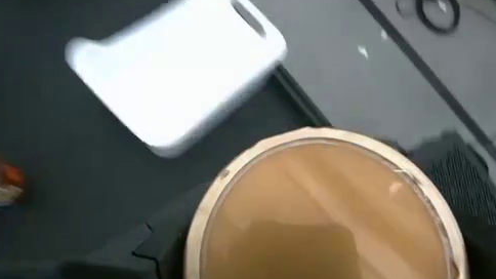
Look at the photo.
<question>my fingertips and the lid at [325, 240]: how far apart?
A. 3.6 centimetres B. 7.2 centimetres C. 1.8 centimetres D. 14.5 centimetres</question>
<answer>A</answer>
